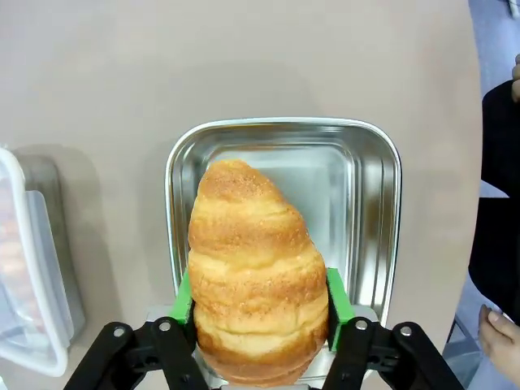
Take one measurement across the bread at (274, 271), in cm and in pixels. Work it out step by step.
Actual span ≈ 5.2 cm
Endpoints: (190, 278), (324, 267)
Span in the image = √((324 − 190)² + (278 − 267)²) = 134 px
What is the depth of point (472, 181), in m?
0.202
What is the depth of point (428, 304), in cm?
22.2
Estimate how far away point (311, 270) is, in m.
0.106
